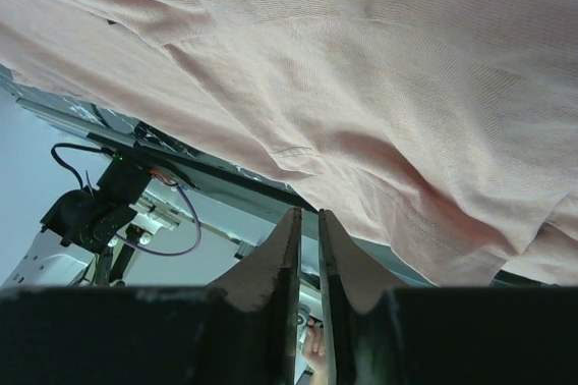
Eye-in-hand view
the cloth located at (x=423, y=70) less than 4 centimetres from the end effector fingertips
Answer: no
